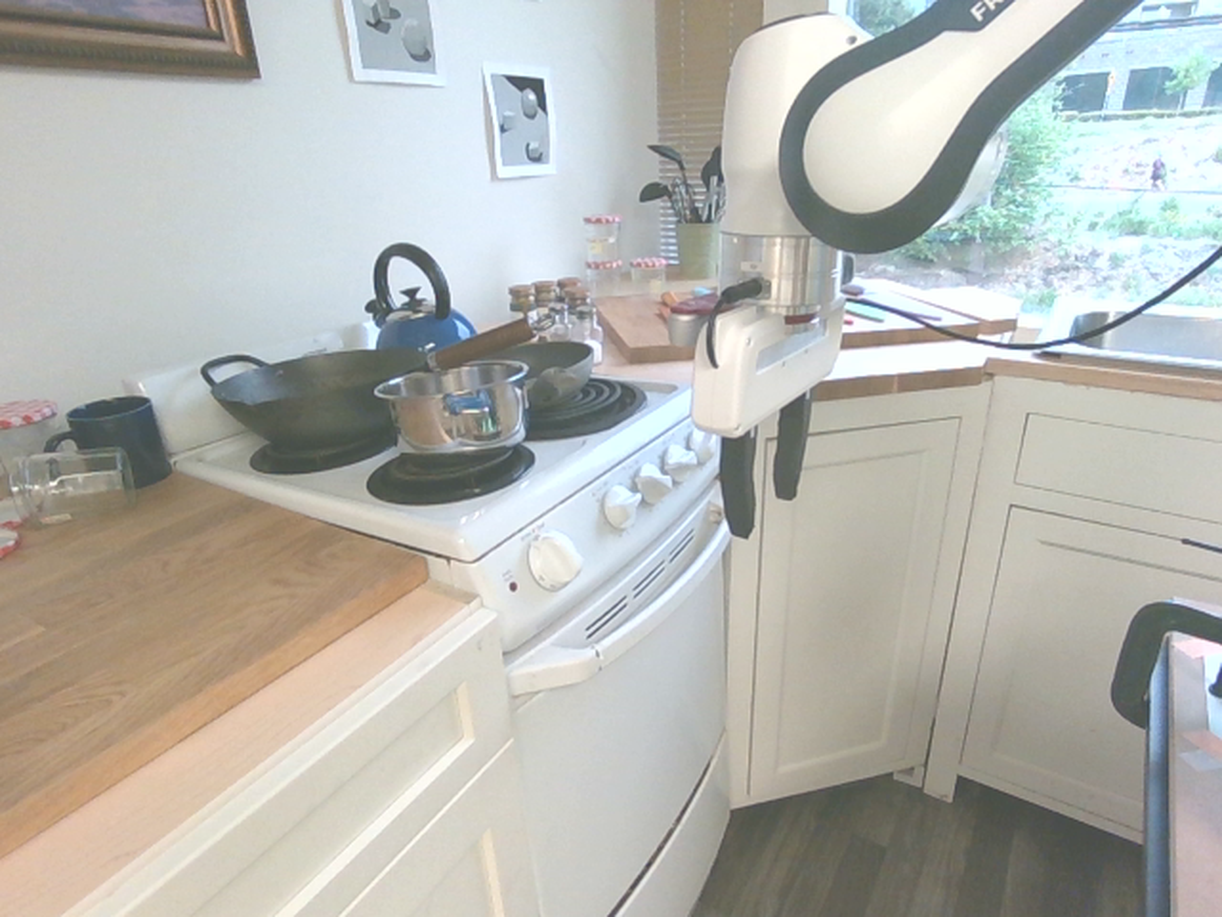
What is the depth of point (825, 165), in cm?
38.5
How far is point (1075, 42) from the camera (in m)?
0.34
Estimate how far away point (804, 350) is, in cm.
57.2
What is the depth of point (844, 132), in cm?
37.5
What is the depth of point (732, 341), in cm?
48.2
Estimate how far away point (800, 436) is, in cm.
62.2
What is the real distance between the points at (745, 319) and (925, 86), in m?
0.17
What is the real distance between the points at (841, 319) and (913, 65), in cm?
27.2
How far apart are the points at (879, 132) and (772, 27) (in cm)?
14.7
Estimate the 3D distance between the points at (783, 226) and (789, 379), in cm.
11.4
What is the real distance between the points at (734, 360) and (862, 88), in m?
0.17
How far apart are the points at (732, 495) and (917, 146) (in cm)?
27.9
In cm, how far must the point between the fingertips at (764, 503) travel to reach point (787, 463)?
4.6
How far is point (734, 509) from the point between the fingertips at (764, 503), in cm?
5.2
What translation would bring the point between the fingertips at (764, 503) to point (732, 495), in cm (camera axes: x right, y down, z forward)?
-3.4, -0.9, -4.6
